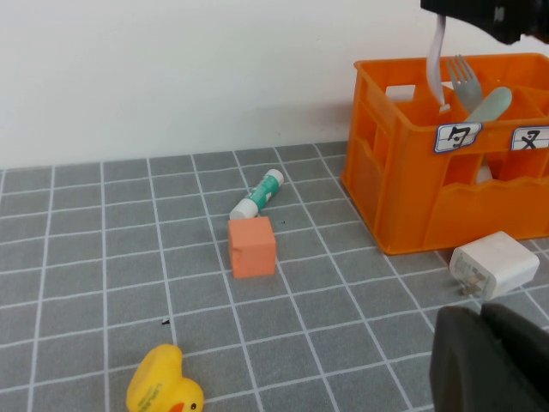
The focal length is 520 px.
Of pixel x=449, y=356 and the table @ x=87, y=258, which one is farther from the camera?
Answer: the table @ x=87, y=258
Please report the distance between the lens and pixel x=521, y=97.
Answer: 49.0 cm
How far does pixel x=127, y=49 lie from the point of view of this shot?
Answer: 51.9 cm
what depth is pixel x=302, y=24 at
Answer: 54.3 cm
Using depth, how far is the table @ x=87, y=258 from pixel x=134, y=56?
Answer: 21.0 cm
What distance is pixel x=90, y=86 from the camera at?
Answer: 53.4 cm
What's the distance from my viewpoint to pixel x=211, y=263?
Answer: 46.4 cm
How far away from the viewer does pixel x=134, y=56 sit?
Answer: 52.4 cm
